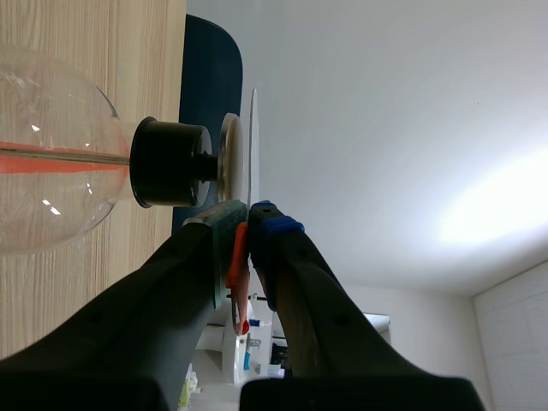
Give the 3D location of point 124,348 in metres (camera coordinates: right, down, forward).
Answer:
(-0.027, 0.026, 0.059)

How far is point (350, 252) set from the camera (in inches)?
81.62

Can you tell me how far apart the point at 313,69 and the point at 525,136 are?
2.617 ft

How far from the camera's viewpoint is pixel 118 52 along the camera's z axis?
331mm

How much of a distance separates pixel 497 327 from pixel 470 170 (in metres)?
1.412

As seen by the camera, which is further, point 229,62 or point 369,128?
point 369,128

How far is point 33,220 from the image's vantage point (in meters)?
0.130

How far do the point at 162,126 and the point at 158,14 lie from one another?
1.168ft

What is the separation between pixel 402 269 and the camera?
2.192 m

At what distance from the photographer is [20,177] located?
12.2cm

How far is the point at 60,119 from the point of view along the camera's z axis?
0.435ft

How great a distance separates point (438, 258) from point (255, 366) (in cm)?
141.1

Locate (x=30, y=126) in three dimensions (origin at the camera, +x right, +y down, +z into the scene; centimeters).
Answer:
(-9.5, -3.0, 12.7)

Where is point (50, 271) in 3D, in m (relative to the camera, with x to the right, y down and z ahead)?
(-0.181, 0.054, 0.261)

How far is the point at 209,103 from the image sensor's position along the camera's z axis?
1.921 feet

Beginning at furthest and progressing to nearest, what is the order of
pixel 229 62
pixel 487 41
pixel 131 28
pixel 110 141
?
1. pixel 487 41
2. pixel 229 62
3. pixel 131 28
4. pixel 110 141

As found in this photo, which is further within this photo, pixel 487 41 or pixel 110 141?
pixel 487 41

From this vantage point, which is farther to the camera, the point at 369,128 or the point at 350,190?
the point at 350,190

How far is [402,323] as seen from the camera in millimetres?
2396

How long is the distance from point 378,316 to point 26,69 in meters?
2.583

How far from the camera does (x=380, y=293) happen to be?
249.8 centimetres

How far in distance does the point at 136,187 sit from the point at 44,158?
35 millimetres

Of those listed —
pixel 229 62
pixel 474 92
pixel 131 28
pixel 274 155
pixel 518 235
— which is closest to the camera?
pixel 131 28
